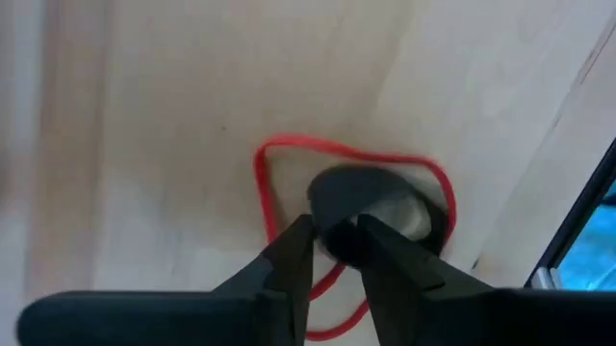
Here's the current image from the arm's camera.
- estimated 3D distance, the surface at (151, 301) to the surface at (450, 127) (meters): 0.112
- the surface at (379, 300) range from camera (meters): 0.082
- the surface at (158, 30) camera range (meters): 0.074
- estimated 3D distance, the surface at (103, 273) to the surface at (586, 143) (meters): 0.208
